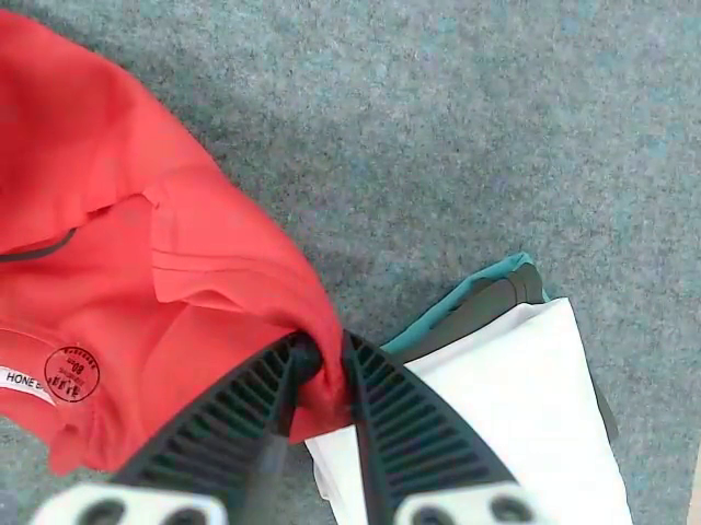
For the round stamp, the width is 2 cm.
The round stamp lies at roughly 21 cm from the camera.
